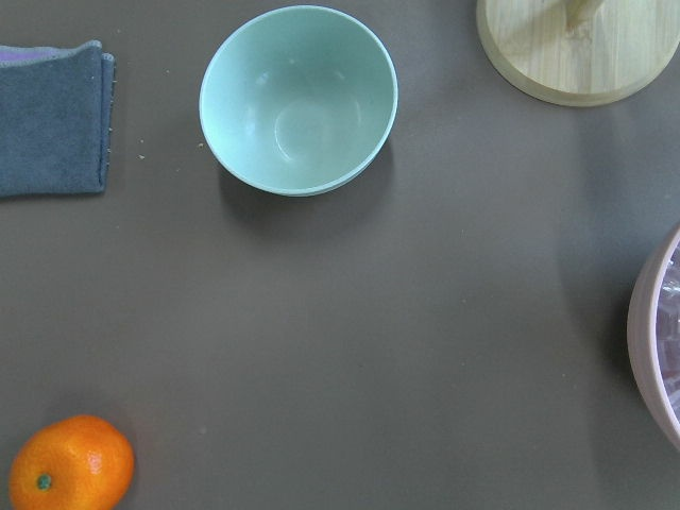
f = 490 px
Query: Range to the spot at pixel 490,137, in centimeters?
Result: 37.0 cm.
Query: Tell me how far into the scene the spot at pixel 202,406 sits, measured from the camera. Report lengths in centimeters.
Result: 36.2 cm.
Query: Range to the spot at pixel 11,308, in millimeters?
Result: 389 mm.
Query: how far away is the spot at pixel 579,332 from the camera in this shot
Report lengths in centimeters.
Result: 34.2 cm.
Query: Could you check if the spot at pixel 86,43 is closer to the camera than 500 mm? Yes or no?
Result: Yes.
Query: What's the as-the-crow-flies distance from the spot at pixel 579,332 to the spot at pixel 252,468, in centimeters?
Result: 25.0 cm.
